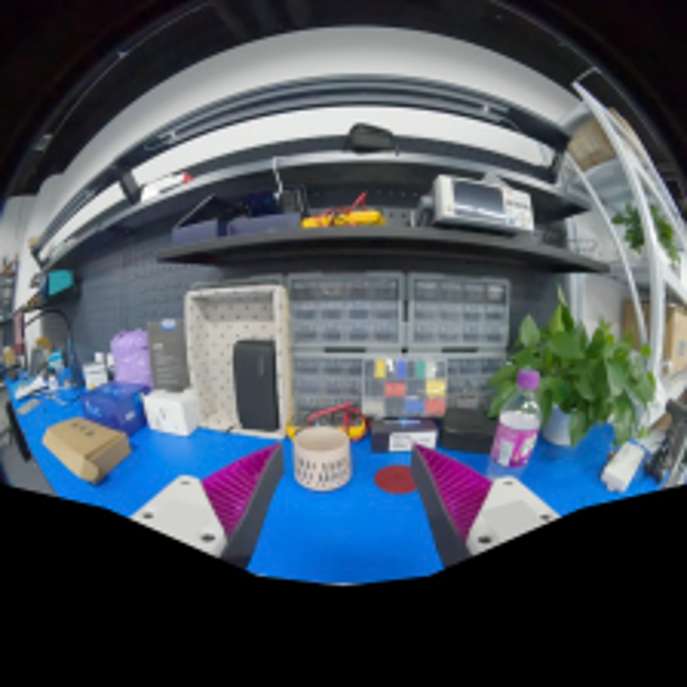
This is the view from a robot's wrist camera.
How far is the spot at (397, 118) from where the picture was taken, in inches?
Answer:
22.7 in
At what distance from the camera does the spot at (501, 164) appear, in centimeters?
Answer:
65.7 cm
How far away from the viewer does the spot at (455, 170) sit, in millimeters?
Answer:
515 mm
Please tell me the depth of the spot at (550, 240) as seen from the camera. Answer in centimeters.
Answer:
65.5 cm
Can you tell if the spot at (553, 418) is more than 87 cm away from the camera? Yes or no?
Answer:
No
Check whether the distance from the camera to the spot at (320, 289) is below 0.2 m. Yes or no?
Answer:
No
